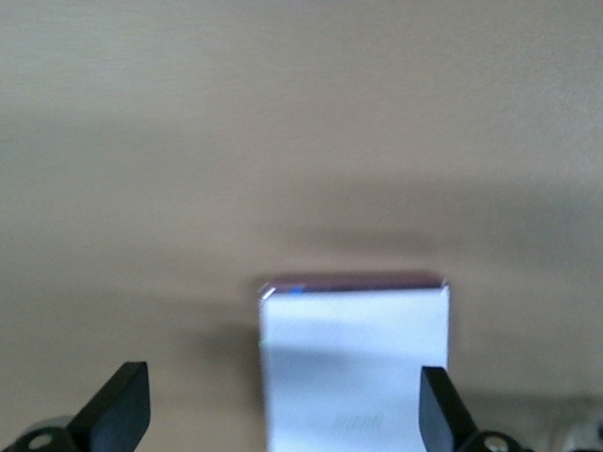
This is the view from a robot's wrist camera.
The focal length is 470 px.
Input: Please compute the straight-line distance between the phone near (354, 385) and the point at (48, 435). Round it. Tell me briefly.
Output: It comes to 12 centimetres.
Input: Depth to the phone near (354, 385), please. Round it. Tell me briefly.
Output: Approximately 20 centimetres.
Input: What is the distance between the point at (361, 260) and the point at (338, 387), measured point to point? Round it. Tell me briefly.
Output: Just about 5 centimetres.
Input: Find the distance between the point at (82, 126) and the point at (569, 190). Round it. Tell me briefly.
Output: About 20 centimetres apart.
Input: From the camera's point of view, which is nearer: the point at (48, 435) or the point at (361, 260)? Tell me briefly.
Output: That's the point at (48, 435).
